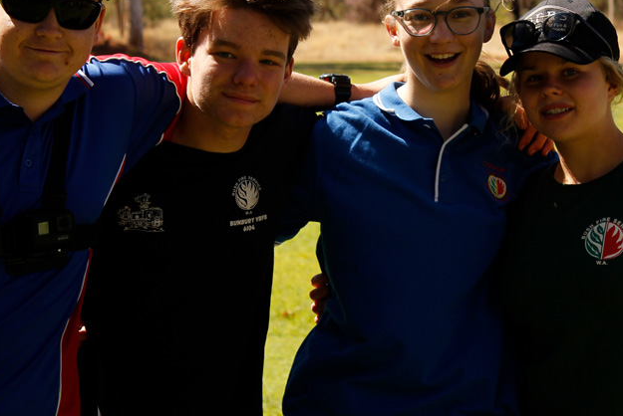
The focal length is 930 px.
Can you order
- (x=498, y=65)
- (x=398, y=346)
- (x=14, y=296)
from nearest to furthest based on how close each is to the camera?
(x=14, y=296), (x=398, y=346), (x=498, y=65)

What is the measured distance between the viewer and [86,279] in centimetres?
292

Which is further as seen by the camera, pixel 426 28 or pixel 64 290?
pixel 426 28

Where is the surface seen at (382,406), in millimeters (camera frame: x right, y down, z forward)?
(218, 615, 2929)

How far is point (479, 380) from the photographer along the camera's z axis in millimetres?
2946

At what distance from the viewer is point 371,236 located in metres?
3.04

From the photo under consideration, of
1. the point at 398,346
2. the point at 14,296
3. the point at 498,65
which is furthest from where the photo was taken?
the point at 498,65

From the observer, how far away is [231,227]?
3.05 meters

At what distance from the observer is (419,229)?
3000 mm

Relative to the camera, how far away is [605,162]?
9.69 ft

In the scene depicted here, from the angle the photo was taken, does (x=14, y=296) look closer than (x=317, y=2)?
Yes

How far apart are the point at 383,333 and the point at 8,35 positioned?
1.45 m

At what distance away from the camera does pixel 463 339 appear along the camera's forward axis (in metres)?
2.99

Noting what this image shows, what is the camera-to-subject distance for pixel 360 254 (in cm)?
306

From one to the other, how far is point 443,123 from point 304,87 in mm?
572

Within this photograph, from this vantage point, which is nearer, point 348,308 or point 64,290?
point 64,290

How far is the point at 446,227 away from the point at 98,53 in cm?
2924

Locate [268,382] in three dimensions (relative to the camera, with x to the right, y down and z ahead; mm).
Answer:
(-278, 1127, 6056)

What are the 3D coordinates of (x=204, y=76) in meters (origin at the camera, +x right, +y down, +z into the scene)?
(-0.35, -0.43, 3.02)

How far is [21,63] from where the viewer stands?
2.58m

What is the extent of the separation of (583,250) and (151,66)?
5.03 feet

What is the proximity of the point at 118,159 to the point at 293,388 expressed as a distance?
99 centimetres

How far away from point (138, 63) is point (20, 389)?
47.9 inches
